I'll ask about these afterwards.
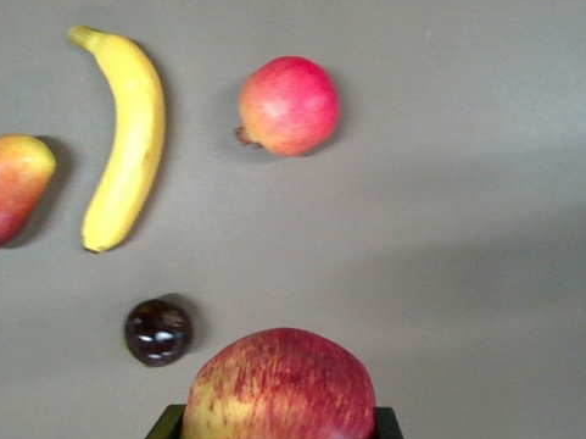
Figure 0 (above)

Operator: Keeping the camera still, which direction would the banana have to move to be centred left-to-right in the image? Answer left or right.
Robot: right
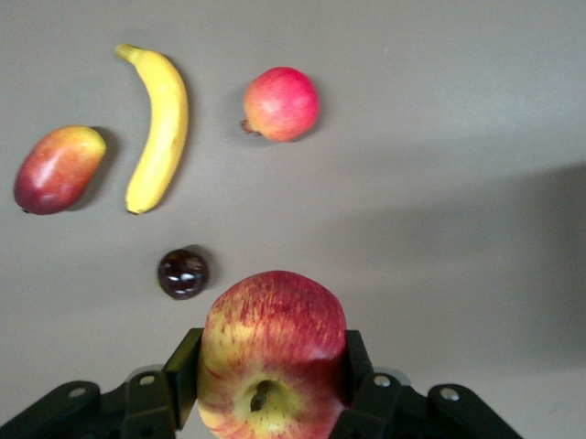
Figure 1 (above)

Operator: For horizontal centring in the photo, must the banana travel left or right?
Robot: right
